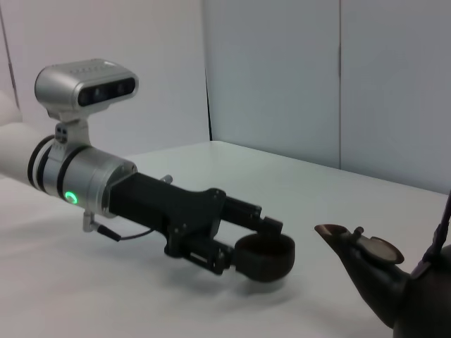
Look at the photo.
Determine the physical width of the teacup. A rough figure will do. 56 mm
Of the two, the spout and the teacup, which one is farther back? the teacup
